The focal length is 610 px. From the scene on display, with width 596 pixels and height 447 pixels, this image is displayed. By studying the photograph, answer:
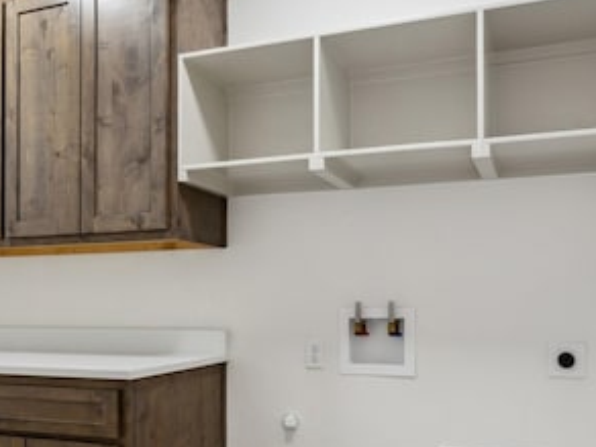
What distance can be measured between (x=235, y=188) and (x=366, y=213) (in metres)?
0.54

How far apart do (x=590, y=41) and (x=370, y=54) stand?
2.45ft

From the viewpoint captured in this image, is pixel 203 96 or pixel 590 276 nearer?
pixel 590 276

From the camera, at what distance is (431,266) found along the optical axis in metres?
2.25

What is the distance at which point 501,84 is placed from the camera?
2.23 metres

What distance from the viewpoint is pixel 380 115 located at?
238 centimetres

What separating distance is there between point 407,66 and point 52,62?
1365 mm

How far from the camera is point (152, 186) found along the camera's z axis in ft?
7.38

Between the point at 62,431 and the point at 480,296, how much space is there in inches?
60.2

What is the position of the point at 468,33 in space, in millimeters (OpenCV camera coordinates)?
(572, -623, 2091)

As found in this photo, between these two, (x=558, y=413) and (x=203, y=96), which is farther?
(x=203, y=96)

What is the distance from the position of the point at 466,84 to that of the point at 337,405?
1.30 metres

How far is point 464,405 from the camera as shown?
2146mm

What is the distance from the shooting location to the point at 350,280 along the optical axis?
2358 mm

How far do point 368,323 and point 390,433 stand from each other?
43 cm

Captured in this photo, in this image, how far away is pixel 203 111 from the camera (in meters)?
2.42

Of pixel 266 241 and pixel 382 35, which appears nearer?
pixel 382 35

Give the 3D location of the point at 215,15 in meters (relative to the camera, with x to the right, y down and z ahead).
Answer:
(-0.33, -0.83, 2.58)

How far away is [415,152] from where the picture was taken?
1953mm

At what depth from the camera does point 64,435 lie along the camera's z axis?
203cm

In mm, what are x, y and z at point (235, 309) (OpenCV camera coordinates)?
(-254, 363, 2524)
